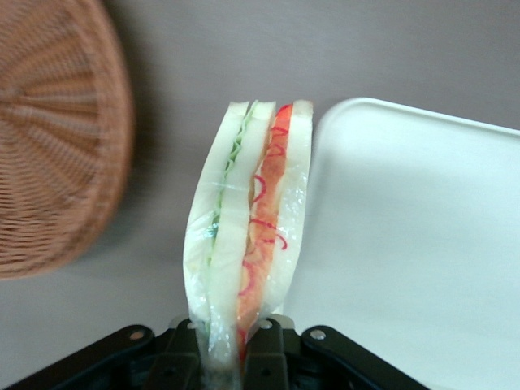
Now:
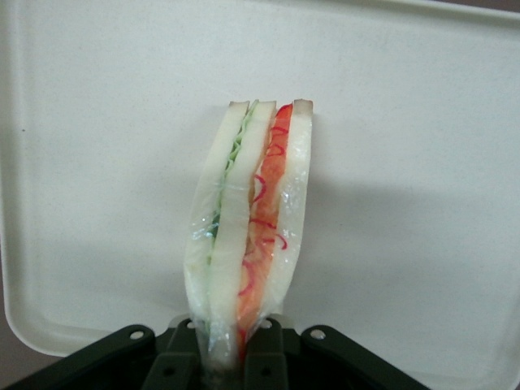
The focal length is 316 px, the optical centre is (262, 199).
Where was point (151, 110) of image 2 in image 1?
[411, 209]
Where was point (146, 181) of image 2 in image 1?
[391, 258]
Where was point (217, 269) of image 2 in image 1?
moved
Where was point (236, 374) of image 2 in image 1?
moved
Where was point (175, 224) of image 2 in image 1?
[405, 290]
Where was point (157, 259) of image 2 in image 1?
[382, 313]
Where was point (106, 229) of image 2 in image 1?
[348, 288]
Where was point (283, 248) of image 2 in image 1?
moved
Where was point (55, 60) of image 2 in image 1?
[346, 167]
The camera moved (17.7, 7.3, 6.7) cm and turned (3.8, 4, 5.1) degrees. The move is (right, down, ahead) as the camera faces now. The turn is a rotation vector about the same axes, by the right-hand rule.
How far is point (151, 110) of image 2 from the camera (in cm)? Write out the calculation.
Match in image 1: (411, 209)
Lens distortion: small
Corrected for the turn = (411, 209) rotated by (-3.8, -4, -5.1) degrees = (386, 217)
Shift in x = 386 − 151 = 235 px
Pixels from centre = 386 − 262 = 124 px
Depth = (focal length × move right − pixels from centre × move ahead) / shift = (316 × 17.7 − 124 × 6.7) / 235 = (5593.2 − 830.8) / 235 = 4762.4 / 235 = 20.3 cm
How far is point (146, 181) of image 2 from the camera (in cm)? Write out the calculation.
Match in image 1: (391, 258)
Lens distortion: small
Corrected for the turn = (391, 258) rotated by (-3.8, -4, -5.1) degrees = (373, 267)
Shift in x = 373 − 146 = 227 px
Pixels from centre = 373 − 262 = 111 px
Depth = (focal length × move right − pixels from centre × move ahead) / shift = (316 × 17.7 − 111 × 6.7) / 227 = (5593.2 − 743.7) / 227 = 4849.5 / 227 = 21.4 cm
